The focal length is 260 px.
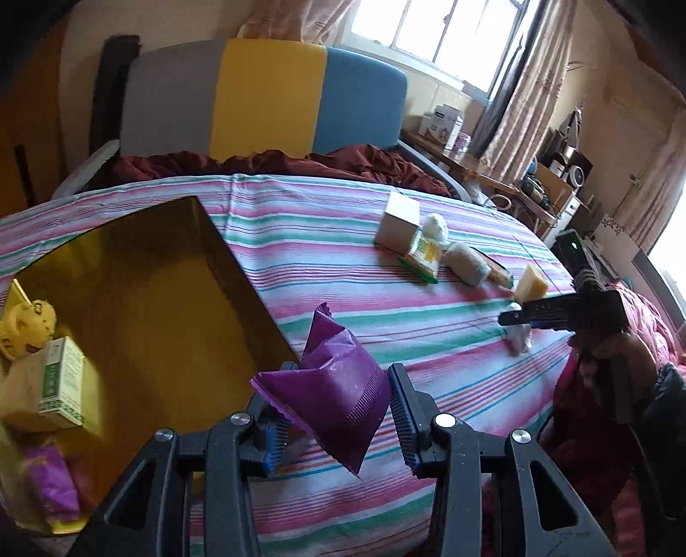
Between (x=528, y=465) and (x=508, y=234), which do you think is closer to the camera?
(x=528, y=465)

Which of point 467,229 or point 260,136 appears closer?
point 467,229

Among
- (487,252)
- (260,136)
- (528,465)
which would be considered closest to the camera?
(528,465)

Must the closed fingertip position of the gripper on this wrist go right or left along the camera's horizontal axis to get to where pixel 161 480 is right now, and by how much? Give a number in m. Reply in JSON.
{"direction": "left", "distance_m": 0.046}

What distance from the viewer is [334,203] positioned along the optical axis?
1.374ft

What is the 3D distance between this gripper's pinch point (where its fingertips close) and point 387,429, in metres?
0.10

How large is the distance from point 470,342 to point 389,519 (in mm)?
214

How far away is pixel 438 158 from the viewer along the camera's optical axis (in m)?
1.00

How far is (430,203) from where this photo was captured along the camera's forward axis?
1.785ft

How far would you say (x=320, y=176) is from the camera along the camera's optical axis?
19.52 inches

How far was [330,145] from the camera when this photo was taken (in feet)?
2.93

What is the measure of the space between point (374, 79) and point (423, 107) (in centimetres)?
56.9

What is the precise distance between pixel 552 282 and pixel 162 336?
742 mm

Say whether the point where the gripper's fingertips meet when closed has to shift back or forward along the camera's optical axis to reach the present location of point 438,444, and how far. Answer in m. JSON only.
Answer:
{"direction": "back", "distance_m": 0.062}

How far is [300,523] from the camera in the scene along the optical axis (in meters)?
0.13

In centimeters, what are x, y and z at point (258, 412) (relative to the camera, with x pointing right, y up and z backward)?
(-2.8, -3.8, -7.9)

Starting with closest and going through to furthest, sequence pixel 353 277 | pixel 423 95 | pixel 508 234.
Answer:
pixel 353 277, pixel 508 234, pixel 423 95

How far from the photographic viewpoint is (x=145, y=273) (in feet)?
0.75

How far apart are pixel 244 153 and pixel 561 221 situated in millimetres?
2410

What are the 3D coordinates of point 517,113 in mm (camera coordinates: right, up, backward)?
(1115, 1177, -1063)

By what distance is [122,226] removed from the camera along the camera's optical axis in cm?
21.1

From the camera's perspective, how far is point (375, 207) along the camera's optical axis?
44.8 centimetres

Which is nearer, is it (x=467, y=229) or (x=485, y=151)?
(x=467, y=229)

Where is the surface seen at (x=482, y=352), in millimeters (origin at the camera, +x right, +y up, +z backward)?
(166, -63, -274)

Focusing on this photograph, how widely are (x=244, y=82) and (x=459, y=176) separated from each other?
0.92m

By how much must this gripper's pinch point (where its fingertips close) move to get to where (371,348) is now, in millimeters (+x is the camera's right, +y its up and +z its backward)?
(28, -11, -110)

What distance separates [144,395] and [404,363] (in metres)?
0.23
